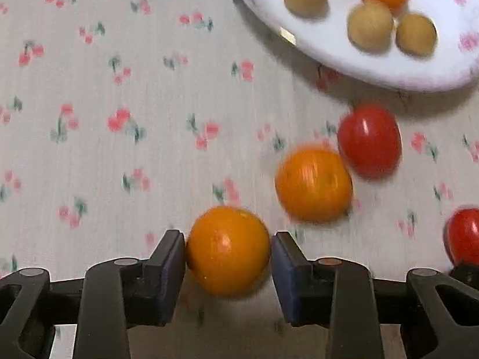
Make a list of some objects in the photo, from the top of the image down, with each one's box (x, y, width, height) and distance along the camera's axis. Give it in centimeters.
- brown round fruit: [347, 2, 47, 51]; 22.7 cm
- brown round fruit: [396, 13, 41, 44]; 23.4 cm
- red tomato: [338, 104, 64, 75]; 19.6 cm

